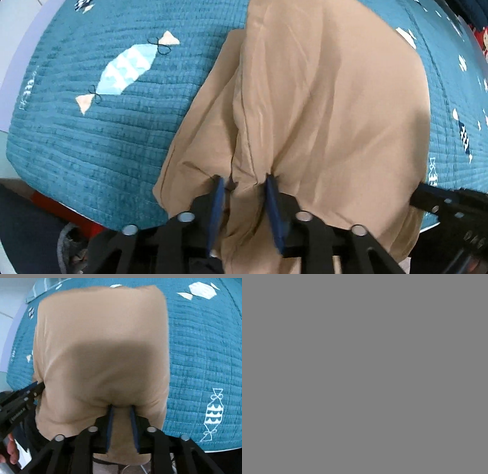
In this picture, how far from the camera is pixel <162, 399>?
11.7 centimetres
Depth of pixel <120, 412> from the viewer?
12.0 centimetres
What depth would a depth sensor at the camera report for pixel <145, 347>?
10.9 centimetres
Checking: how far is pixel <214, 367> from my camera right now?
12.1 centimetres
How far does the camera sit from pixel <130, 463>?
10.5 centimetres
